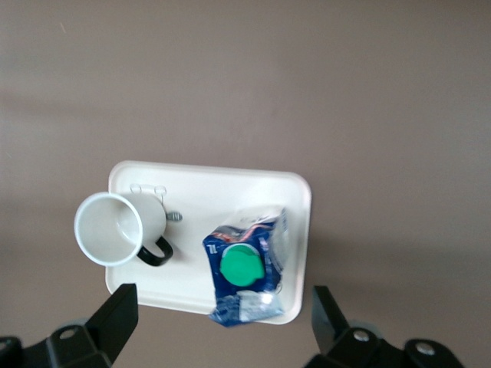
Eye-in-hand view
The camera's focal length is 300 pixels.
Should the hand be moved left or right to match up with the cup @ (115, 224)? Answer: Left
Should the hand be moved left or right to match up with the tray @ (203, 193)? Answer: Left
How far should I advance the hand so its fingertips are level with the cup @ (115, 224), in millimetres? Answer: 270 millimetres
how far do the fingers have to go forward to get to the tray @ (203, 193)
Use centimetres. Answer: 27.9 centimetres
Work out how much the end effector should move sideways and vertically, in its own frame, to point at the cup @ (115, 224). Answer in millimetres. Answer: Left: 180 millimetres, then down: 29 millimetres
